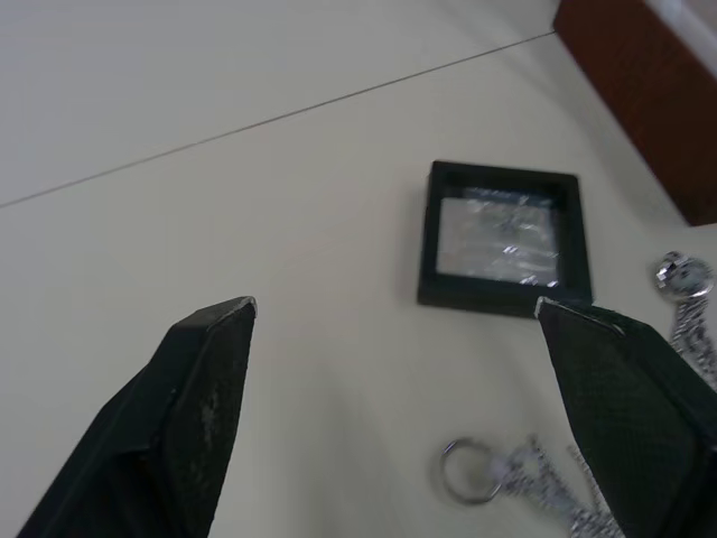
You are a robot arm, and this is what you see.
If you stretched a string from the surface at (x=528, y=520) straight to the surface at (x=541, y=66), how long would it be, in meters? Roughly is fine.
Roughly 0.25 metres
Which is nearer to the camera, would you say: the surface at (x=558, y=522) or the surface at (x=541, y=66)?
The surface at (x=558, y=522)
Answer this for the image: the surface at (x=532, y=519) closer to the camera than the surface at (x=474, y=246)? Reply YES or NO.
YES
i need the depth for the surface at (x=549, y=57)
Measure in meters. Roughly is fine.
Roughly 0.28 metres
